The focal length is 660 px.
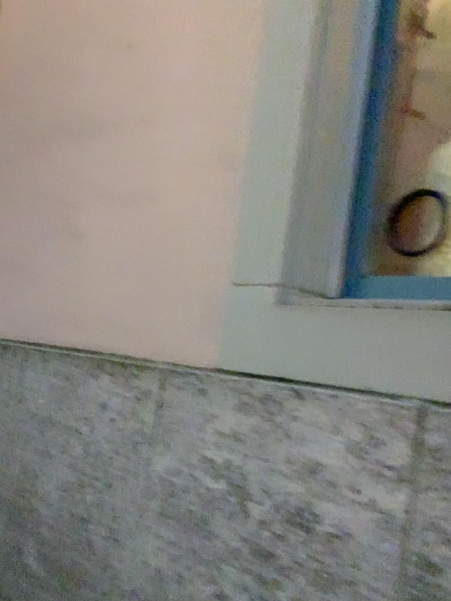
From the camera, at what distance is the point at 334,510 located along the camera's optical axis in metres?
1.05

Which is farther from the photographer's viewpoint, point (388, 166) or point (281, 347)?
point (388, 166)

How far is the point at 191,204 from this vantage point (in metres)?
1.47

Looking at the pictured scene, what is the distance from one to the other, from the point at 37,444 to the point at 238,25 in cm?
113

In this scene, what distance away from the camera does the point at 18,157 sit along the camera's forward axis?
2112 millimetres

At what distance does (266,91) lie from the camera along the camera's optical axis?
1359mm

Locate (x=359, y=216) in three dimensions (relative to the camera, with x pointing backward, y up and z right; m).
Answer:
(-1.34, 0.17, 0.27)

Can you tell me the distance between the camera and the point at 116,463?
57.8 inches

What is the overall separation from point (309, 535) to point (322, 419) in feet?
0.63

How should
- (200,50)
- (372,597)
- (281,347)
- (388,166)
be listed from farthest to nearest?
(200,50) > (388,166) > (281,347) > (372,597)

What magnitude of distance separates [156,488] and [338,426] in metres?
0.47

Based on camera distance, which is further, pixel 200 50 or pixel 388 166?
pixel 200 50

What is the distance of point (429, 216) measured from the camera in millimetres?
1285

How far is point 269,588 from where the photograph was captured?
3.65 feet

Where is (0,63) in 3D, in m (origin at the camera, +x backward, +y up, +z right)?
(-2.31, 0.81, -0.77)

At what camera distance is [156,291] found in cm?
151

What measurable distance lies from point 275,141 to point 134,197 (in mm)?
444

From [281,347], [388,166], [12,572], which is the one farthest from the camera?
[12,572]

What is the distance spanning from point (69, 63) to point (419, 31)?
1.04m

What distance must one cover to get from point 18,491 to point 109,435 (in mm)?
419

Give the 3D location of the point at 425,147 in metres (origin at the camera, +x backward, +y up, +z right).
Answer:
(-1.36, 0.31, 0.41)

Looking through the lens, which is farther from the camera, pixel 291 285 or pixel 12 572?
pixel 12 572

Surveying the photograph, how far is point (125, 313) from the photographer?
5.19ft
